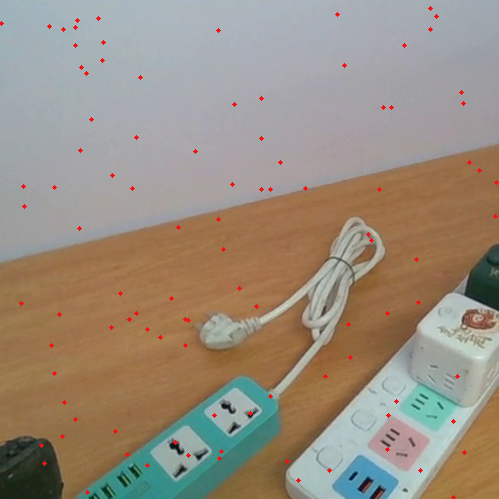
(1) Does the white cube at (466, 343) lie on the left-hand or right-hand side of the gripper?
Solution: right
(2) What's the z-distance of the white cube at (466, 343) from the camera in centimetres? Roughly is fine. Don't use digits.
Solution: thirty-seven centimetres
